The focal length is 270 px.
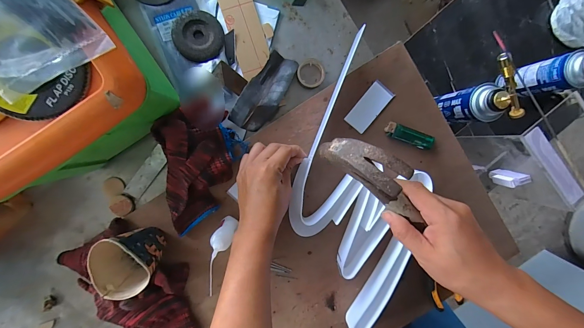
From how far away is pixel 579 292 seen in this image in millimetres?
1111

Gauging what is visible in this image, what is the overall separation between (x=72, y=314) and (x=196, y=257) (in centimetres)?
23.7

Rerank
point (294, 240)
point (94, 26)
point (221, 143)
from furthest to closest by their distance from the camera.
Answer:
1. point (294, 240)
2. point (221, 143)
3. point (94, 26)

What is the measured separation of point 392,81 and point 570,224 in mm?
1419

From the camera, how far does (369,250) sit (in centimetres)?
42.6

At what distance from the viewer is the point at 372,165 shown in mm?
259

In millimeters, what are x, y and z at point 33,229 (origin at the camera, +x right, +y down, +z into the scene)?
(-421, 108, 448)

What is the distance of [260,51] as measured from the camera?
43.7cm

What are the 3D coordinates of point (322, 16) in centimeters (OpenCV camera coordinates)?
(5.0, -24.0, 44.5)

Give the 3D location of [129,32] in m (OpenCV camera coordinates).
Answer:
(-0.242, -0.196, 0.409)

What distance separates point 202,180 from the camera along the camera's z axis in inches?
15.91

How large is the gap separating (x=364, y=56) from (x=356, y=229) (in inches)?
10.98

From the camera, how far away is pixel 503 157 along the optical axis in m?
0.512

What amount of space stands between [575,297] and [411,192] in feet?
4.572

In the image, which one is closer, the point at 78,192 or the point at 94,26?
the point at 94,26

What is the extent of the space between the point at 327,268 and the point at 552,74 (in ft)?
1.806

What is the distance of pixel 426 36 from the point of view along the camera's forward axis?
63.0 cm

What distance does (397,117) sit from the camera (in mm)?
446

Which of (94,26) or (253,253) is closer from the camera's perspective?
(94,26)

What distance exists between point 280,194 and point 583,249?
1591 mm

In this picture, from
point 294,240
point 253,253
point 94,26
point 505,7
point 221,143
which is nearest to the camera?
point 94,26

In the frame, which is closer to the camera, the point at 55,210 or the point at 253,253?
the point at 253,253

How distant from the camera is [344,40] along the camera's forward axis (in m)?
0.449
